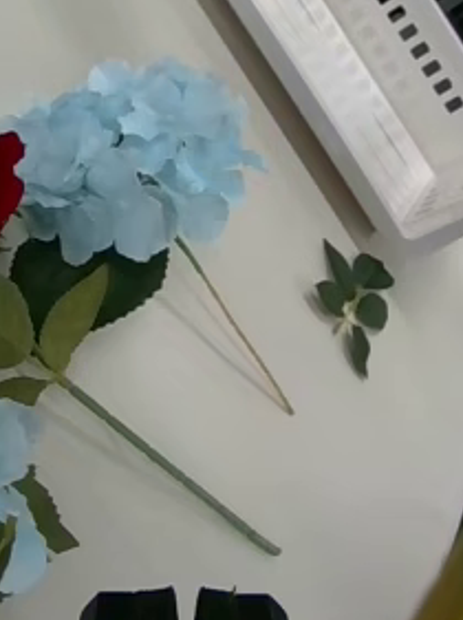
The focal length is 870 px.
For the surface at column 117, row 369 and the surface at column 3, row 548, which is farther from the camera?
the surface at column 117, row 369

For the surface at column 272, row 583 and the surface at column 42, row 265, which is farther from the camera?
the surface at column 272, row 583

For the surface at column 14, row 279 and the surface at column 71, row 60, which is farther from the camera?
the surface at column 71, row 60

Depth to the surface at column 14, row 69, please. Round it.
22 inches

